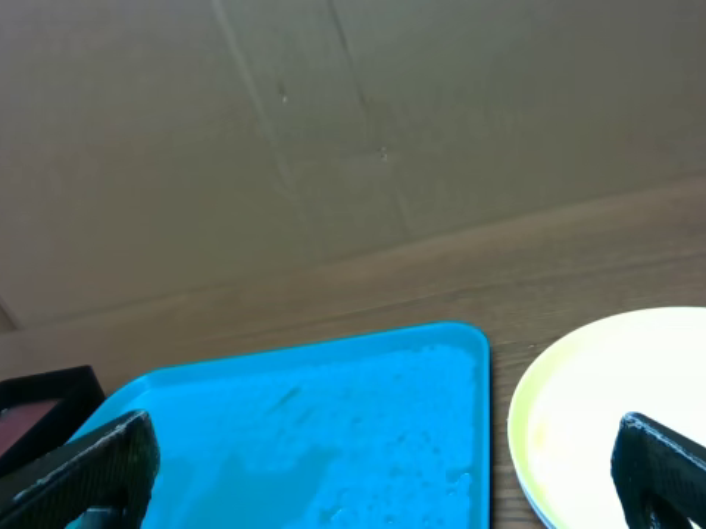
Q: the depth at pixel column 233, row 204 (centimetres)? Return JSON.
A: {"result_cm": 70.1}
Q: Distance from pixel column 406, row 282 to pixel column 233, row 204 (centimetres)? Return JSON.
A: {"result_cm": 29.8}
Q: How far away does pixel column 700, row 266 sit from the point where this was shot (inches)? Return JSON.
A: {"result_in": 15.1}
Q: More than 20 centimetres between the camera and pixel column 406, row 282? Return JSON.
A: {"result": true}
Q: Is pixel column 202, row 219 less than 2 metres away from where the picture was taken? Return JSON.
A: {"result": true}
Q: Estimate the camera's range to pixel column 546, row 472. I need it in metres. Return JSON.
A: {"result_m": 0.263}
